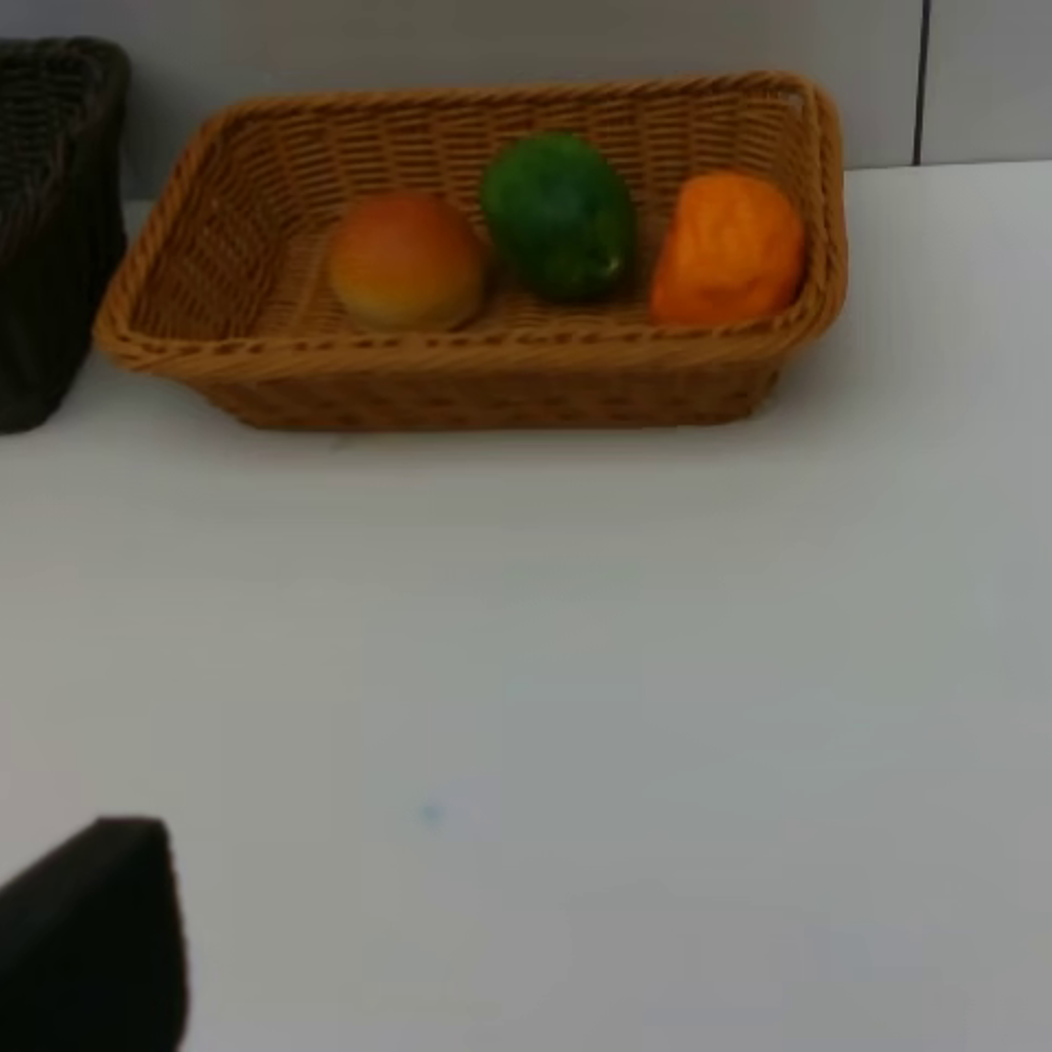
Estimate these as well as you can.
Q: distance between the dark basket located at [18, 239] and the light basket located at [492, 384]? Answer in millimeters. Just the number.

201

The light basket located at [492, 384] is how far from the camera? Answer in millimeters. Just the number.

549

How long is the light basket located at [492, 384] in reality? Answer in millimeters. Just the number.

303

